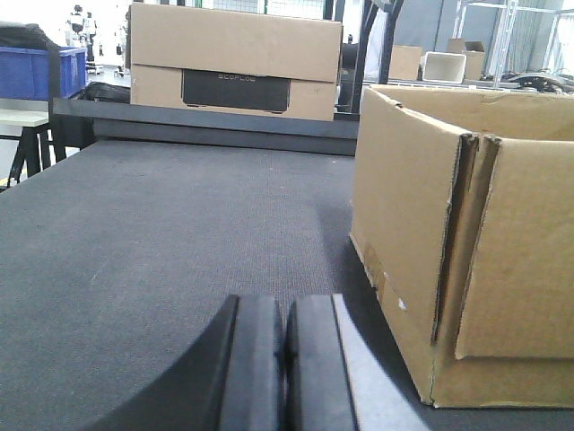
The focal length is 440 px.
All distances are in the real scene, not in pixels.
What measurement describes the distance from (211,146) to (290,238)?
1.591 feet

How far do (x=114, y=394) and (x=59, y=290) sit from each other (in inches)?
5.89

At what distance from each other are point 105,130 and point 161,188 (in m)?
0.37

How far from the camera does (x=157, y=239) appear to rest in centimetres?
52.8

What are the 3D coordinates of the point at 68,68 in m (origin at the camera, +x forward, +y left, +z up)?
(1.472, 0.683, 0.417)

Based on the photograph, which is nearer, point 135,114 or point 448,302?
point 448,302

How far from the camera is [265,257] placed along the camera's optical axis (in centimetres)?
50.6

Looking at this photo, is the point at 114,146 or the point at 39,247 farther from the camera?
the point at 114,146

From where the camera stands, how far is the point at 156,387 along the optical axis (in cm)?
7.2

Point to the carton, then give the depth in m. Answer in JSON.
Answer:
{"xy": [466, 241], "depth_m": 0.268}

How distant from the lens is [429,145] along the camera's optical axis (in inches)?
11.66

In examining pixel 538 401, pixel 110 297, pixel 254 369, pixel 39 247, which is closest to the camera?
pixel 254 369

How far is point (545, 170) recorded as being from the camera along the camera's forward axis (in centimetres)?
24.6

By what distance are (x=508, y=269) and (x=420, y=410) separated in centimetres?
11.7

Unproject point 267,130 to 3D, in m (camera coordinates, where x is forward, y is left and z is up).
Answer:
(1.004, 0.020, 0.147)

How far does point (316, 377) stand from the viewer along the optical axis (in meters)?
0.07

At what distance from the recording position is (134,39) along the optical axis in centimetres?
94.2

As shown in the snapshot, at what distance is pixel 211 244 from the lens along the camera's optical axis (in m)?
0.53

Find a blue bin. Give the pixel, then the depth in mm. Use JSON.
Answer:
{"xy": [40, 73], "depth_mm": 1385}
